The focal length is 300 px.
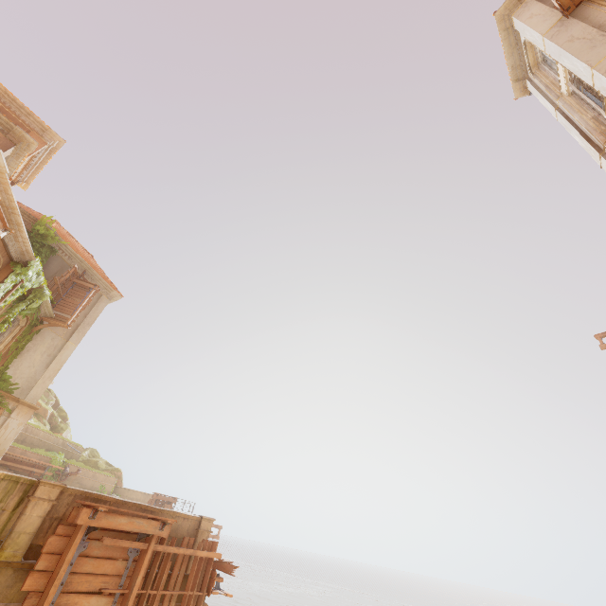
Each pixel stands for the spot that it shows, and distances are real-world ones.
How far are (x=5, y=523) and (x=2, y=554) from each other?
0.58m

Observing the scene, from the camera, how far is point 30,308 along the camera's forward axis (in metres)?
16.0

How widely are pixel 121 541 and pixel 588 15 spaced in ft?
66.2

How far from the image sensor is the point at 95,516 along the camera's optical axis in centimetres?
748

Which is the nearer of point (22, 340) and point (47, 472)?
point (22, 340)

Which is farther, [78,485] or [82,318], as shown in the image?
[78,485]

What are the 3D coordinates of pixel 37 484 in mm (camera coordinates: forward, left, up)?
(7273, 6376, -4353)

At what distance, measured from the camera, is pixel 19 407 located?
637 inches

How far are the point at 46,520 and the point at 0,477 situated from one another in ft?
4.93

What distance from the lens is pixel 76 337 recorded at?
19.4 metres

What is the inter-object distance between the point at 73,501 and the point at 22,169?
2097 cm

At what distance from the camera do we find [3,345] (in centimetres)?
1555

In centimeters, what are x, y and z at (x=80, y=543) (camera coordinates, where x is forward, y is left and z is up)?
(743, 547, -591)

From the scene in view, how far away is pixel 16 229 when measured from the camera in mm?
12281

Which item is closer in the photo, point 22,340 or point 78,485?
point 22,340

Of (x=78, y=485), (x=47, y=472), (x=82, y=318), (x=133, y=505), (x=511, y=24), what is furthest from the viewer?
(x=78, y=485)

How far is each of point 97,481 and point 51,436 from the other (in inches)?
214

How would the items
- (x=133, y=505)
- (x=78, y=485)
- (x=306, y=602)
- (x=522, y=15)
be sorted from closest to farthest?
(x=133, y=505), (x=522, y=15), (x=78, y=485), (x=306, y=602)

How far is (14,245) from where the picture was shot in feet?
42.0

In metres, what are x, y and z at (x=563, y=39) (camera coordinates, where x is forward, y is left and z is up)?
(9.52, -8.19, 8.28)

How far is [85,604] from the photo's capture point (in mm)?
7266

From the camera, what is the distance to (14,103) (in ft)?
53.2

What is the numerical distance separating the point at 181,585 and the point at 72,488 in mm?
4736
